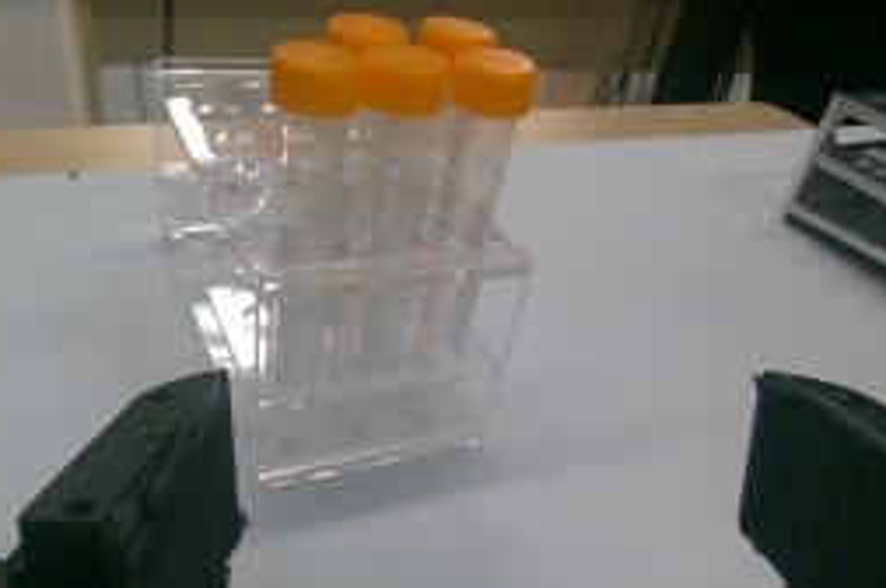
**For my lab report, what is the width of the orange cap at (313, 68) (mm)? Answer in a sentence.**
A gripper closing on the orange cap at (313, 68) needs an opening of about 20 mm.

